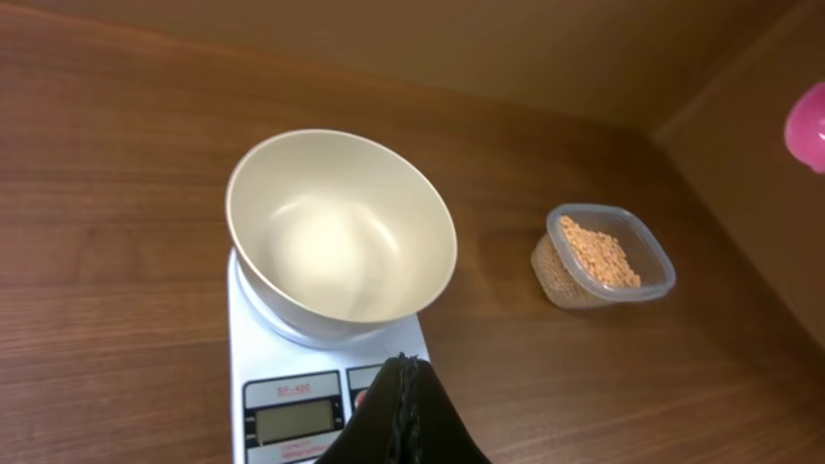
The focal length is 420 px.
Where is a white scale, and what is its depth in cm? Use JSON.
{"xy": [302, 378], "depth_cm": 29.6}
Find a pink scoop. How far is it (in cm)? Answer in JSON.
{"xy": [806, 120], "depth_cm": 29.7}
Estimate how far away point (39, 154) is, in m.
0.338
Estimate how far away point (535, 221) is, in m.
0.555
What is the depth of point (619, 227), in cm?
52.2
